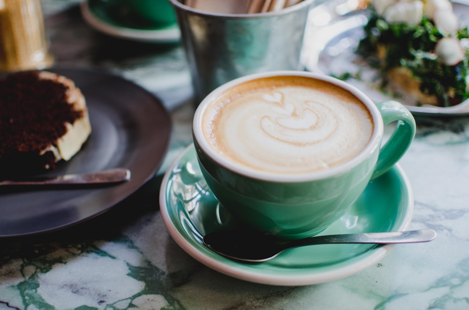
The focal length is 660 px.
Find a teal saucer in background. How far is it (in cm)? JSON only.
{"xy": [291, 263], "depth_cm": 34.5}
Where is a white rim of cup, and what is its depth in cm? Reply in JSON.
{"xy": [286, 176], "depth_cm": 32.7}
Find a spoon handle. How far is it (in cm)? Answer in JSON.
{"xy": [369, 238], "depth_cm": 34.0}
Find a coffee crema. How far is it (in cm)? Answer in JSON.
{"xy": [287, 125], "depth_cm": 37.3}
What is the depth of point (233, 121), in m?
0.38
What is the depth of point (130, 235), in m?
0.40
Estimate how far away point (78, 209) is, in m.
0.39
